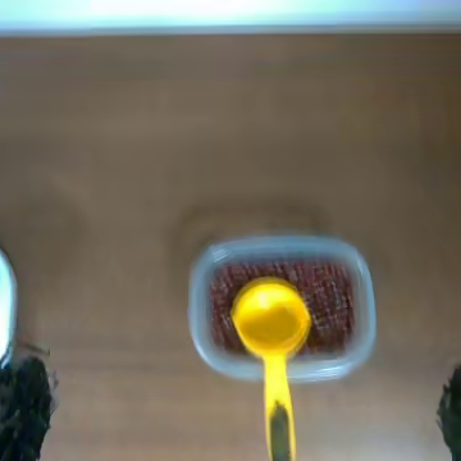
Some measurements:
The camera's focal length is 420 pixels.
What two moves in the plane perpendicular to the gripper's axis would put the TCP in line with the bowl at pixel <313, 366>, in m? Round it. right 0.05 metres and down 0.18 metres
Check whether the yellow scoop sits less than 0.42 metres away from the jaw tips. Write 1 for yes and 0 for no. 1
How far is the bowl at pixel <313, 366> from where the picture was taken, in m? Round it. 0.36 metres
